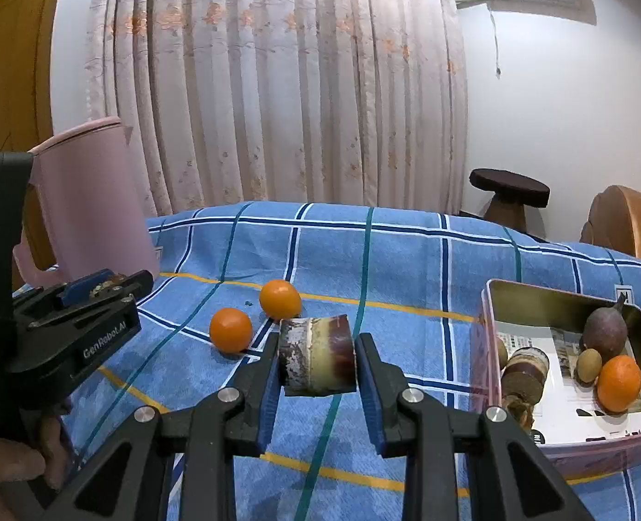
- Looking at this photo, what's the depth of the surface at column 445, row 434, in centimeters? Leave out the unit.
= 5.7
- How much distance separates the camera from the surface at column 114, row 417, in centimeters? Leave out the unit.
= 14.3
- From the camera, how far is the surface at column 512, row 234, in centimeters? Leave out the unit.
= 25.4
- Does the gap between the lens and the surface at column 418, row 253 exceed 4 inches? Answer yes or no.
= yes
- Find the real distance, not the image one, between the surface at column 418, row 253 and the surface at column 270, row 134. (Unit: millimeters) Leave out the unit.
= 996
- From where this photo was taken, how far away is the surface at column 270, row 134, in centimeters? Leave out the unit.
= 106.4
